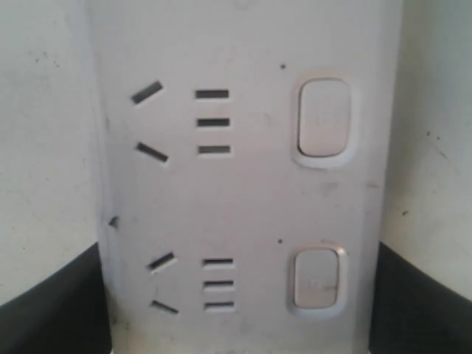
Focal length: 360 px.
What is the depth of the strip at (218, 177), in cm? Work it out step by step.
Actual size ≈ 6.6 cm
Opposite edges: (94, 177), (385, 177)
Size in pixels = 385 - 94 = 291 px
Distance = focal length · actual size / size in pixels = 360 · 6.6 / 291 = 8.2 cm
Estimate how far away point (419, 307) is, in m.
0.075
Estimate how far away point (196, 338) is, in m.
0.092
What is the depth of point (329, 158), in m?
0.081
